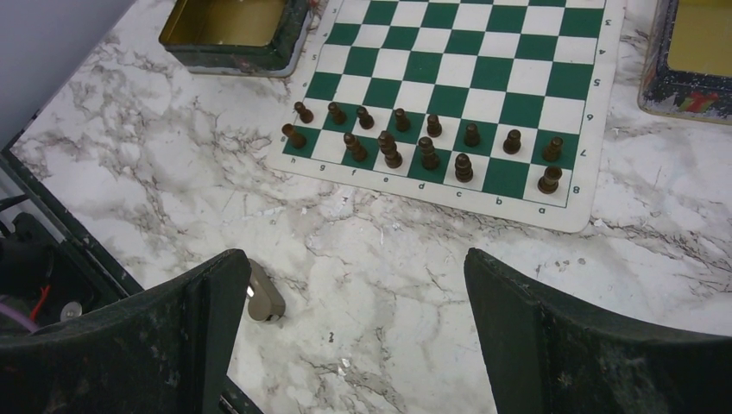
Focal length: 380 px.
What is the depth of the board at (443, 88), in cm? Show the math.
Actual size: about 33.8 cm
Edges: (301, 63), (605, 118)
Size in pixels = sqrt((605 - 301)^2 + (118 - 63)^2) = 309 px
Distance from the camera = focal length * actual size / size in pixels = 380 * 33.8 / 309 = 41.6 cm
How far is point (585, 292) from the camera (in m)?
0.307
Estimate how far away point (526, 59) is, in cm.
38.3
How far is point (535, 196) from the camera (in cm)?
34.0
